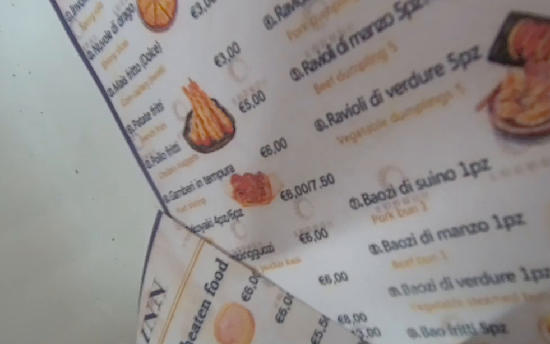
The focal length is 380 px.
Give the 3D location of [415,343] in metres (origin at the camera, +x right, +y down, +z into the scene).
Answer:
(0.037, 0.041, 0.093)

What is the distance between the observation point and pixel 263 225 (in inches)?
4.40

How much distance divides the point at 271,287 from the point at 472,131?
7.7 cm

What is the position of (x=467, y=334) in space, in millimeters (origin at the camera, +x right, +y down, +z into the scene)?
(46, 36, 83)

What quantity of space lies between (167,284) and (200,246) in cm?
2.1

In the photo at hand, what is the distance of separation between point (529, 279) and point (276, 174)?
63 mm

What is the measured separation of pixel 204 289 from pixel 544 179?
10.7 cm

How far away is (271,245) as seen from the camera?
0.113 metres

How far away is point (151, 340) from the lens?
144mm

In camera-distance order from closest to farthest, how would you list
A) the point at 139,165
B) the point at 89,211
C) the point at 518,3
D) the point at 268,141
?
1. the point at 518,3
2. the point at 268,141
3. the point at 139,165
4. the point at 89,211

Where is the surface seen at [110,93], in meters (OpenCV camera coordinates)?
(-0.052, -0.024, 0.132)

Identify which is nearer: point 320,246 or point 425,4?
point 425,4

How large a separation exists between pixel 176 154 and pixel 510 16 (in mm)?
98

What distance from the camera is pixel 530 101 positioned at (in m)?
0.060

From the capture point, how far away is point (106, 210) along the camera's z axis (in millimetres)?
164

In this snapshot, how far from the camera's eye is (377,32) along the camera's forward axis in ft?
0.236

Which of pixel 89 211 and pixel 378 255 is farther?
pixel 89 211

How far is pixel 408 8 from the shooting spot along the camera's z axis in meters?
0.067

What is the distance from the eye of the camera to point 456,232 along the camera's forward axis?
7.6 centimetres

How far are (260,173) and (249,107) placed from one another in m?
0.017

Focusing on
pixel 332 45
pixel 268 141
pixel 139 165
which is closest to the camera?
pixel 332 45

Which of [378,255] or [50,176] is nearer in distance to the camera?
[378,255]

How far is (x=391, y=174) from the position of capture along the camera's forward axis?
0.266 ft
